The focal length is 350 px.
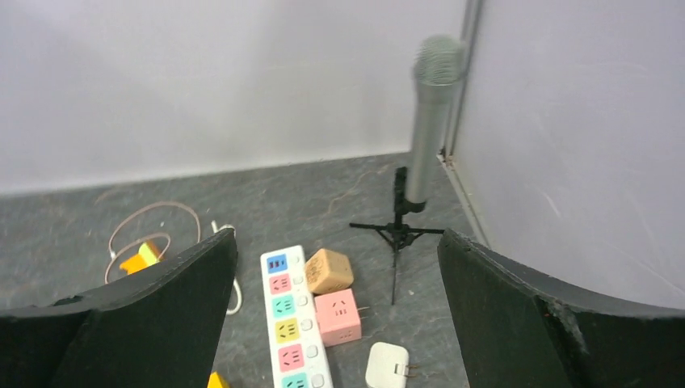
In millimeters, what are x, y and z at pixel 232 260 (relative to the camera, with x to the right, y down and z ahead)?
(-45, 27, 143)

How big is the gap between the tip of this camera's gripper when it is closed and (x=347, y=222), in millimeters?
562

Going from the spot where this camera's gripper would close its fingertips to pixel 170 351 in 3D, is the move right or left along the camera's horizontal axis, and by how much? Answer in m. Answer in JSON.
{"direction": "left", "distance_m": 0.043}

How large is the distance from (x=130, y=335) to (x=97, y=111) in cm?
85.4

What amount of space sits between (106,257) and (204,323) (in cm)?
72.3

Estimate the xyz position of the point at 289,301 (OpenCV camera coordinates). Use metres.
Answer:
(-0.083, 0.171, 0.564)

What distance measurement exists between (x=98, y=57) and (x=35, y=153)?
0.327m

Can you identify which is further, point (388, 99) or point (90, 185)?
point (90, 185)

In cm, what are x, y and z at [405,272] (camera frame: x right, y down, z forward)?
(11.6, 13.6, 62.0)

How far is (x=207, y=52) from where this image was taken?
67.9cm

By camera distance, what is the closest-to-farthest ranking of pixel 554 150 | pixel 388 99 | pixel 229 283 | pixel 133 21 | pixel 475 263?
pixel 475 263
pixel 229 283
pixel 554 150
pixel 133 21
pixel 388 99

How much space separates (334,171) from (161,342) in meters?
0.741

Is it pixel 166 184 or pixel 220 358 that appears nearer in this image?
pixel 220 358

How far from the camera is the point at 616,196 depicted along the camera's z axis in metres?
0.373

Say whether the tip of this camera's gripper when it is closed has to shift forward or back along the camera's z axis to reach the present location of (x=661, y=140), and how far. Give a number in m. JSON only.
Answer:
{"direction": "forward", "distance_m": 0.167}

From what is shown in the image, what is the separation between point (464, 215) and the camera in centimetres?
70.1

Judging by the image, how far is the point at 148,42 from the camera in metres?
0.659

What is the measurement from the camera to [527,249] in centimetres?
56.2

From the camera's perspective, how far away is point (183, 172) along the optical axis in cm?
86.5

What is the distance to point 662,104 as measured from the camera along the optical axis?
31.2 centimetres

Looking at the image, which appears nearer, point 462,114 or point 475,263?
point 475,263

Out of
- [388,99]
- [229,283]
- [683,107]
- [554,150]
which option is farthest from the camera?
[388,99]

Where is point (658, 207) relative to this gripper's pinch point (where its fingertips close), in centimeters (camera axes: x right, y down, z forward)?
(30.1, -0.5, 17.6)

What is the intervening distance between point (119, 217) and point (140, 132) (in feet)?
0.639

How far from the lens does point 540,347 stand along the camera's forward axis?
0.238 feet

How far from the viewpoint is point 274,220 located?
72.9cm

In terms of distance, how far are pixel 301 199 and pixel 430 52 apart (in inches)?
19.66
